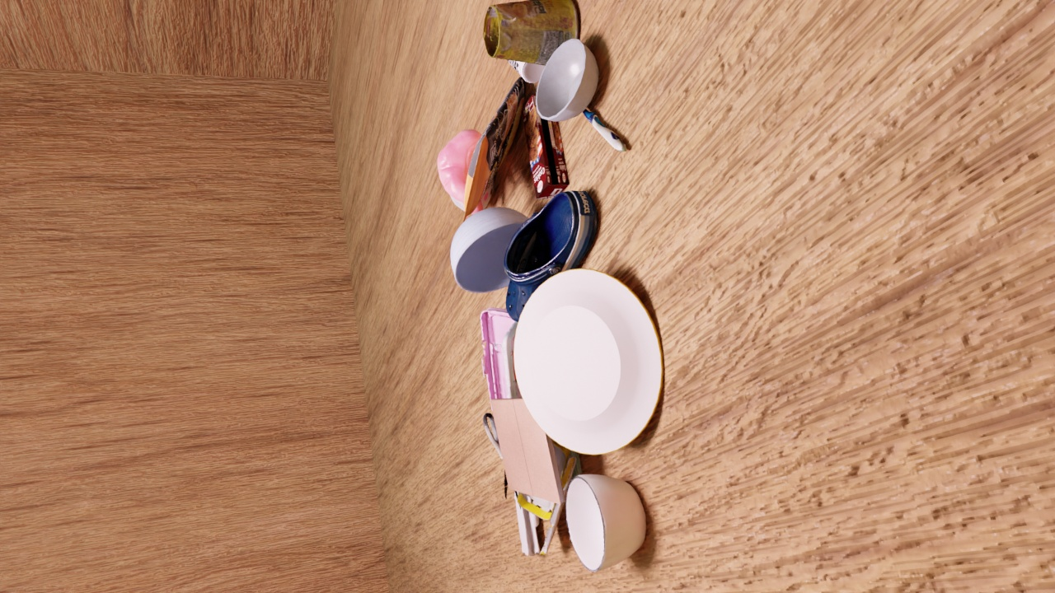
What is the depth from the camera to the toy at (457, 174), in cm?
131.3
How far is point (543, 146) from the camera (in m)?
1.083
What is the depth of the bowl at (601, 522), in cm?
94.2
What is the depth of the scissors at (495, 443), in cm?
125.0
